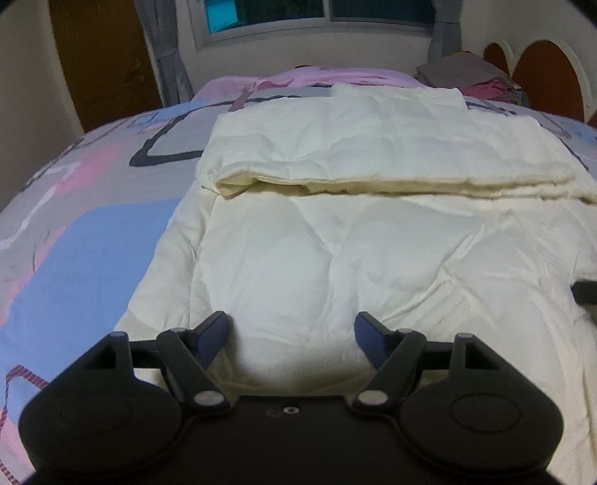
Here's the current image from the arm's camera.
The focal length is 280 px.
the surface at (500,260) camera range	13.0 centimeters.
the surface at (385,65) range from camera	146.1 centimeters.
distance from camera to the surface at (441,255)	14.1 centimeters.
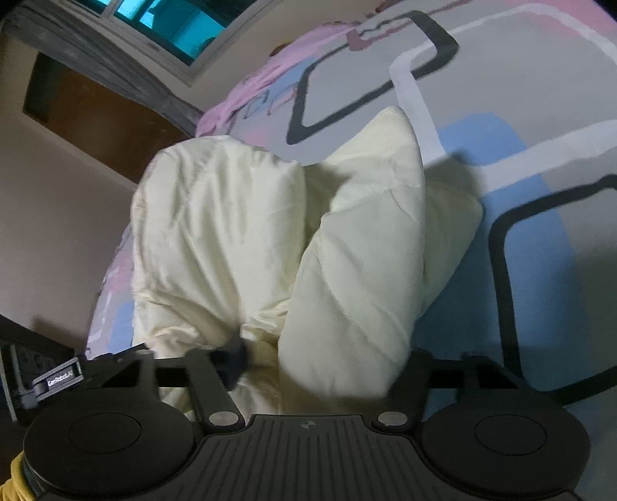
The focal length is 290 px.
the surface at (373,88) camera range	28.5 centimeters.
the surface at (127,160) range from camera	211.0 centimeters.
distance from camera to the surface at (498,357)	11.7 centimeters.
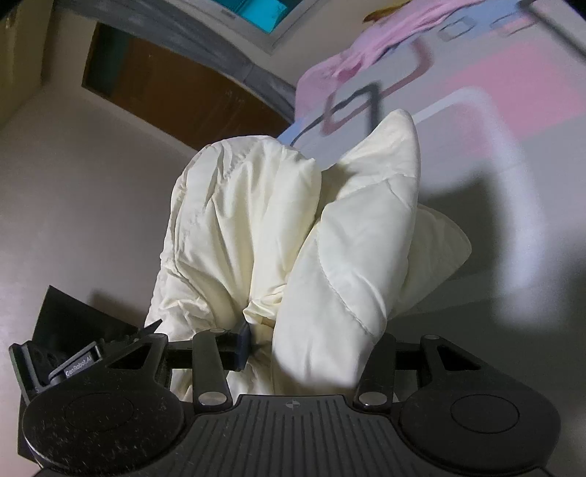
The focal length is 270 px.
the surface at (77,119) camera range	166.9 centimeters.
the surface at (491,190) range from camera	18.5 centimeters.
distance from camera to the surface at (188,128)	211.9 centimeters.
